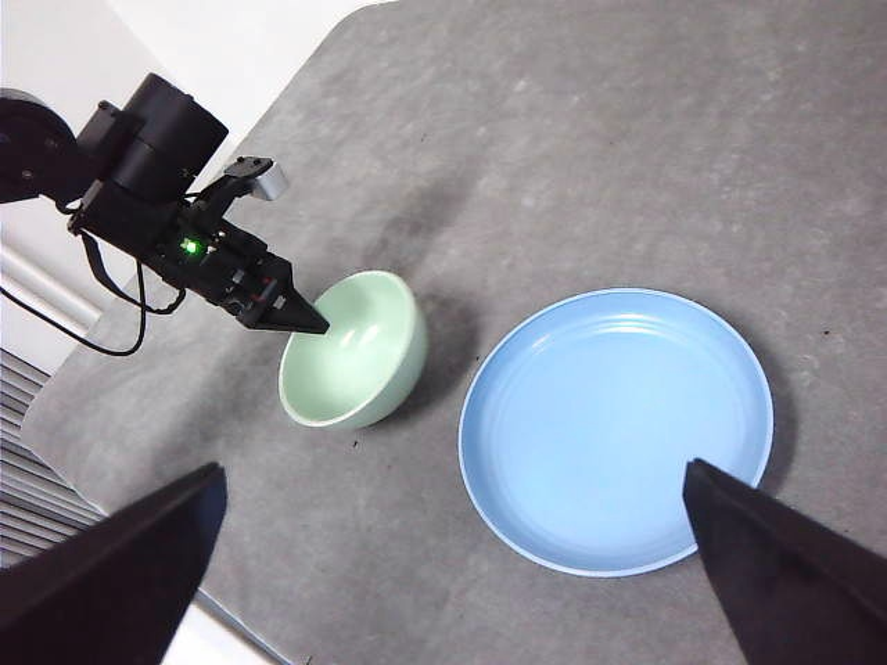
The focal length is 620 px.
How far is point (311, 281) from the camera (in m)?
0.643
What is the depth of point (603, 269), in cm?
49.4
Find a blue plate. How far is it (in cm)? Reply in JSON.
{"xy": [617, 431], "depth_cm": 41.0}
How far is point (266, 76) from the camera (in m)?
1.196
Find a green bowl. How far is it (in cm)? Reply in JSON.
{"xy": [354, 351], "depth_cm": 53.0}
